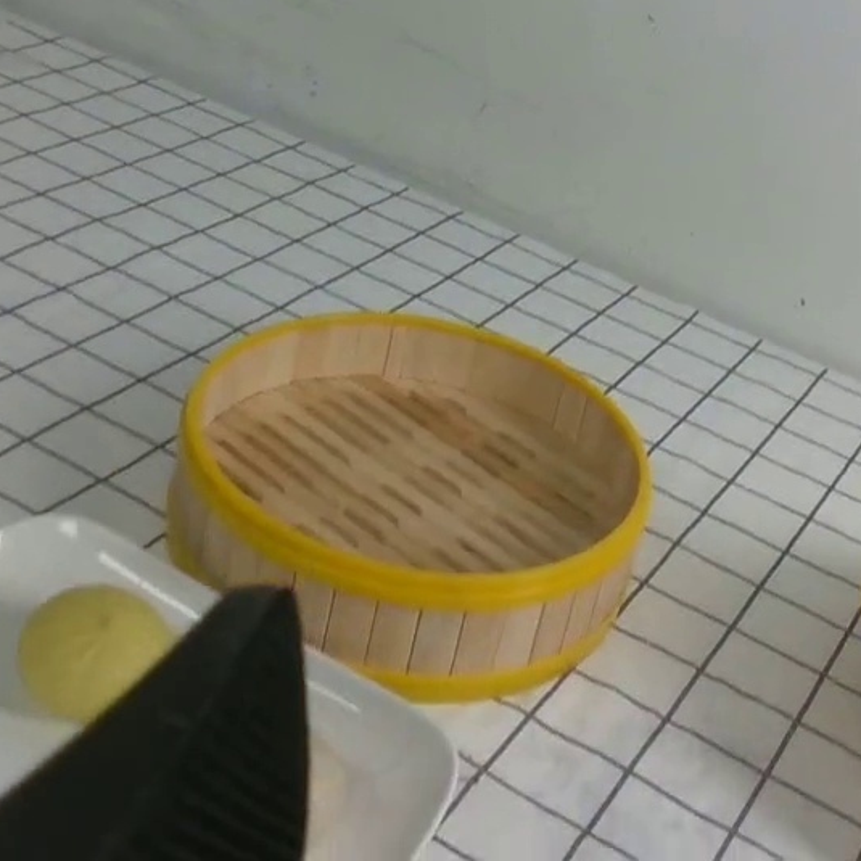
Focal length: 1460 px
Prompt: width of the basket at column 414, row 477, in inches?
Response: 8.7 in or so.

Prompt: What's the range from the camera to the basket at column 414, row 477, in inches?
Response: 28.3 in or so.

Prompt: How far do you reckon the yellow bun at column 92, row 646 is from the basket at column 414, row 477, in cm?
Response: 20.1 cm or so.

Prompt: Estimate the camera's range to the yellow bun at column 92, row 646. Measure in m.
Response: Maybe 0.554 m.

